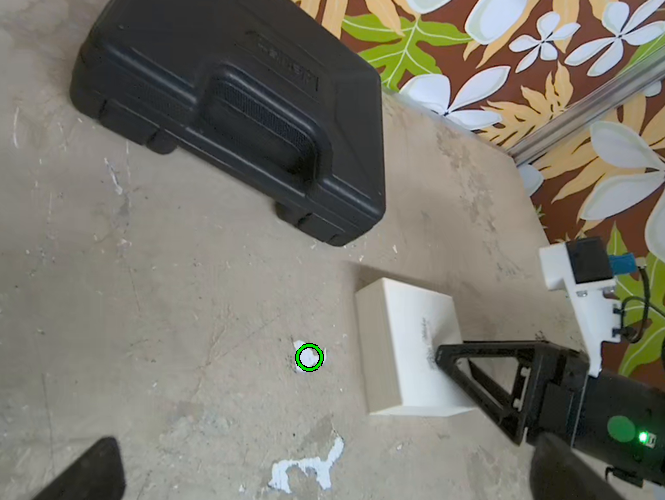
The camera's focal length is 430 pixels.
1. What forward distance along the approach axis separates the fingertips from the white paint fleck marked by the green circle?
6.9 in
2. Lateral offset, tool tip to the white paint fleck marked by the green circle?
Left: 0.7 in
